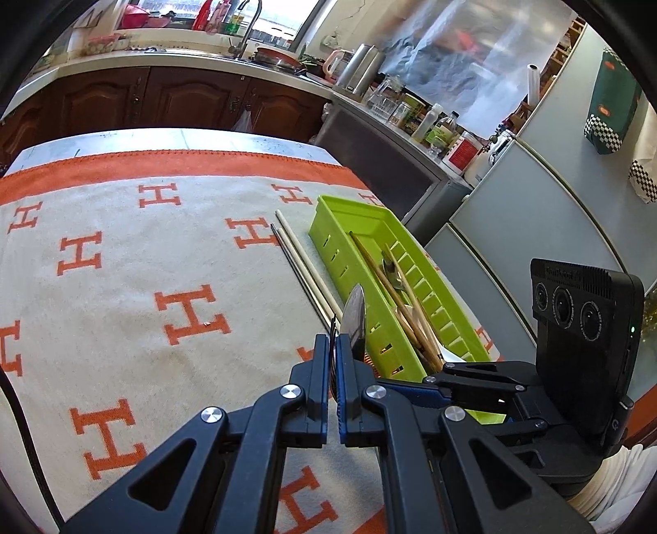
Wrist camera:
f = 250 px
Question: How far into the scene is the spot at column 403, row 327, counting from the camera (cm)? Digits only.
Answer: 23.2

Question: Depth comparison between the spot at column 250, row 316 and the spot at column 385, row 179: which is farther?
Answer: spot at column 385, row 179

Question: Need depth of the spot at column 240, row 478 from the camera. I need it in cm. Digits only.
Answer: 4.2

